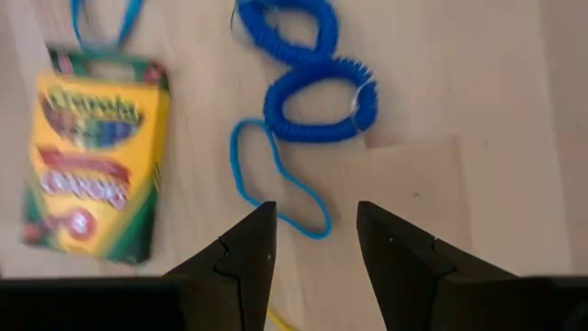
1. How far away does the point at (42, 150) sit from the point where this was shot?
16.5 cm
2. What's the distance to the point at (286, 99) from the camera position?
15.9 cm
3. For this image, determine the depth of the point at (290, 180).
16.3 cm
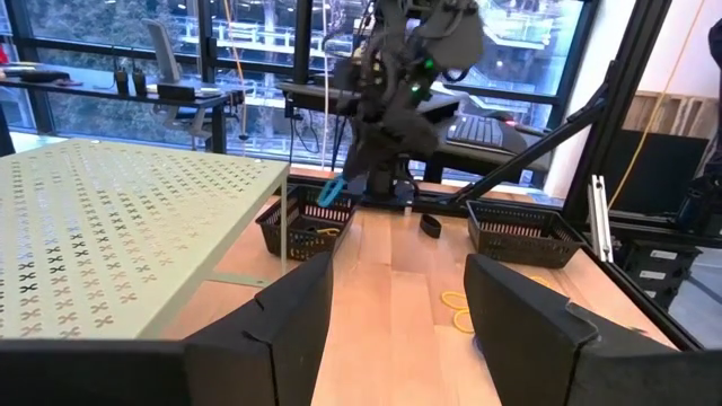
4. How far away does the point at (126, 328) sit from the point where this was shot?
15.3 cm
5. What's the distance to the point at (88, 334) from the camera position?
14.8 cm
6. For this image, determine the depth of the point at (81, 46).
298.5 cm
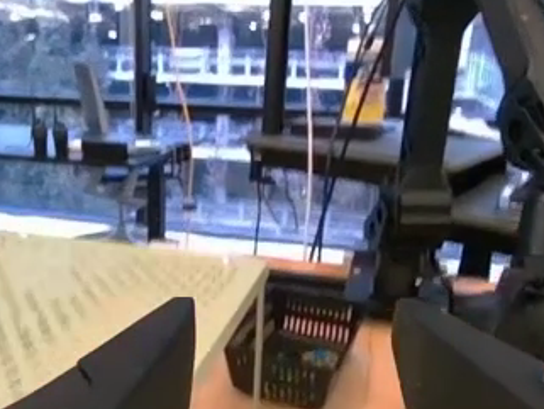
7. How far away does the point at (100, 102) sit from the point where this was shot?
275.2 cm
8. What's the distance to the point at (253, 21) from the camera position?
324.6 cm
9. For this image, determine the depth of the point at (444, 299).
67.1 cm
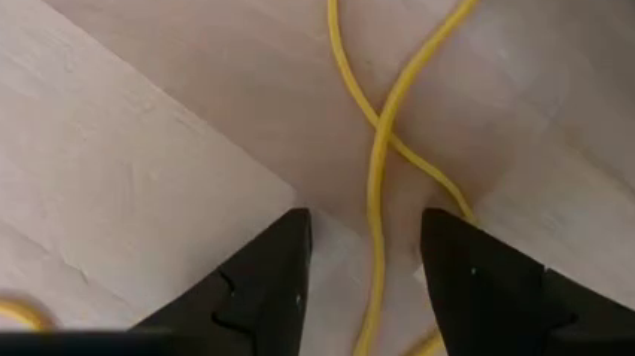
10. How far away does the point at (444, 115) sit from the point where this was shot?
9.8 cm
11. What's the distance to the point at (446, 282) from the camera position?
9.2 cm
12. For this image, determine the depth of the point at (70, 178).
9.9 cm
